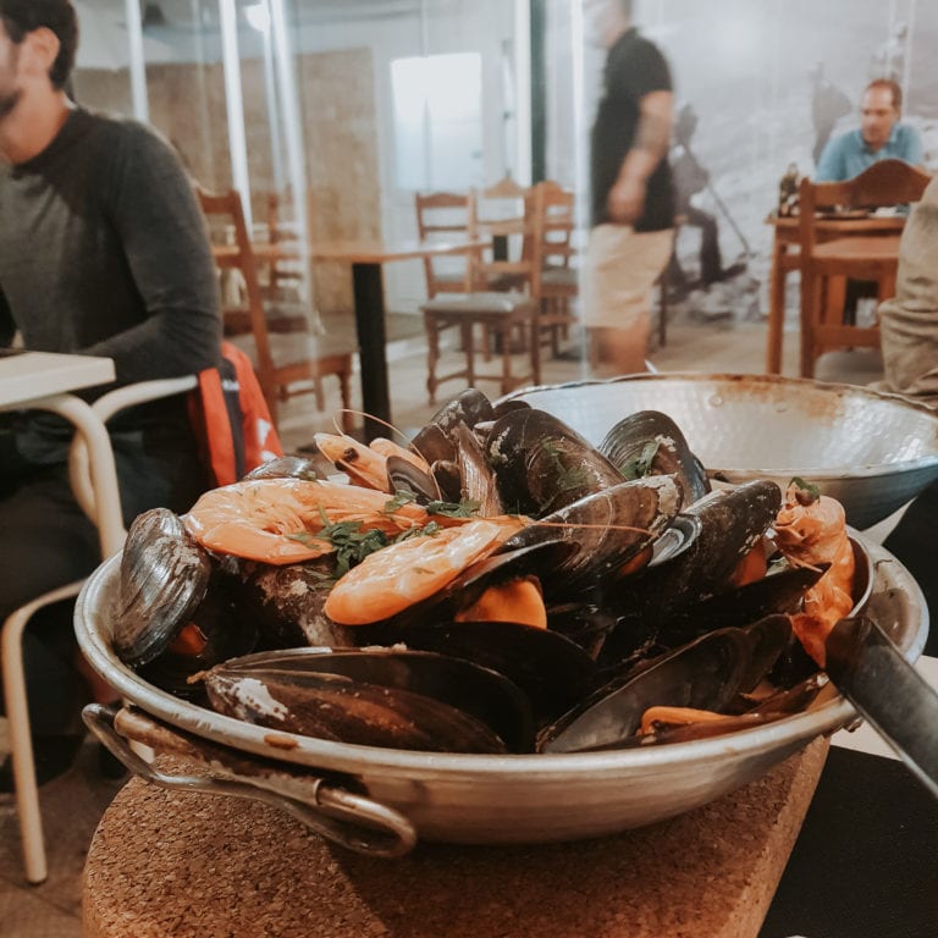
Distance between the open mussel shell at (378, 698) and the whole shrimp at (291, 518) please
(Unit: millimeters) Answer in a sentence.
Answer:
In the real scene, the open mussel shell at (378, 698) and the whole shrimp at (291, 518) are separated by 99 millimeters, point to point.
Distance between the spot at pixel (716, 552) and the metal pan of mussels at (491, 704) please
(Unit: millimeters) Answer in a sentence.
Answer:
In the real scene, the spot at pixel (716, 552) and the metal pan of mussels at (491, 704) are separated by 83 millimeters, point to point.
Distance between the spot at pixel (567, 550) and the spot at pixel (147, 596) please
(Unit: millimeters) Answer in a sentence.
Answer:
In the real scene, the spot at pixel (567, 550) and the spot at pixel (147, 596) are separated by 117 millimeters, point to point.
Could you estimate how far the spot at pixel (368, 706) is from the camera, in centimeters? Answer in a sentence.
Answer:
The camera is separated from the spot at pixel (368, 706) by 34.4 centimeters.
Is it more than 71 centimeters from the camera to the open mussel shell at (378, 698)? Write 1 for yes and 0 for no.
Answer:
0
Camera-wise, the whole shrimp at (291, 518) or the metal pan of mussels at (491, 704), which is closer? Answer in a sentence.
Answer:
Of the two, the whole shrimp at (291, 518) and the metal pan of mussels at (491, 704), the one nearest the camera is the metal pan of mussels.
